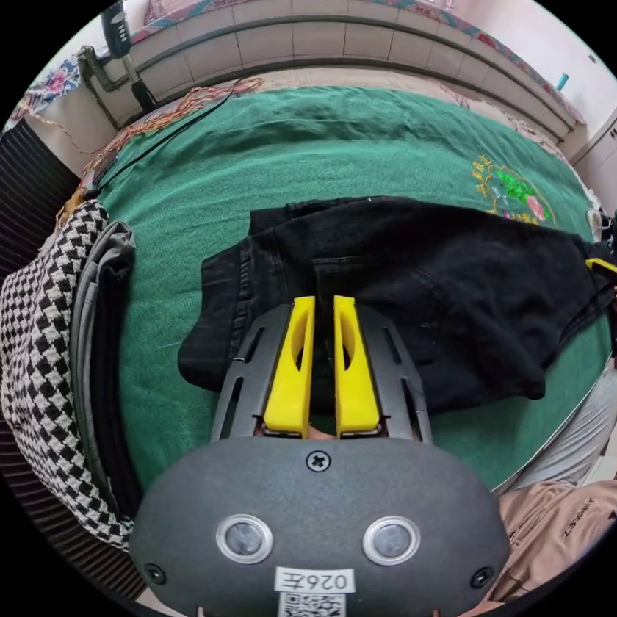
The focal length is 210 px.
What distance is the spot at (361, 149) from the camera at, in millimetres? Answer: 275
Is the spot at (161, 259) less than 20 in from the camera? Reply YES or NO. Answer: YES
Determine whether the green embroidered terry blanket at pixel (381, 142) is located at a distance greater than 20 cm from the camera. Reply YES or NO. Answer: YES
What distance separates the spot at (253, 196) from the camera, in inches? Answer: 10.2
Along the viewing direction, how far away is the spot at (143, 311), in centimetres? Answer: 23.5
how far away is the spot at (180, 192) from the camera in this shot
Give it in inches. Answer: 10.8
